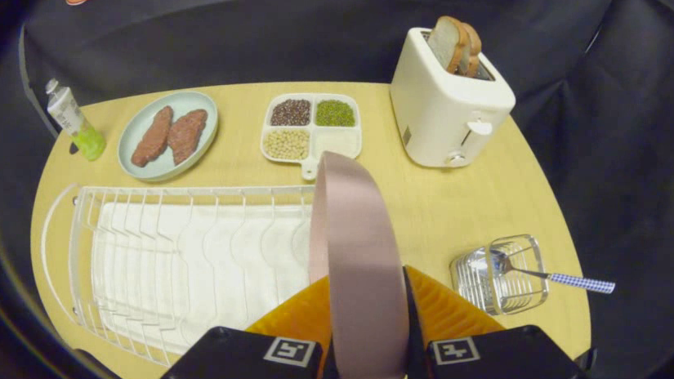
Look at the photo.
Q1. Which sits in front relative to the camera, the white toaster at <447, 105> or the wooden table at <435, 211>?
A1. The white toaster, by the look of it.

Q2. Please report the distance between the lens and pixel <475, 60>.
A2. I'd estimate 273 millimetres.

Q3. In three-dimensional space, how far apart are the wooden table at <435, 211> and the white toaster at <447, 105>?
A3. Close to 173 millimetres.

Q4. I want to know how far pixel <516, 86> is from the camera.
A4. 605 millimetres.

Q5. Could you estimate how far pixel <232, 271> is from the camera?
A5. The depth is 304 millimetres.

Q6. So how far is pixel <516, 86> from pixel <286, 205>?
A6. Around 761 millimetres.

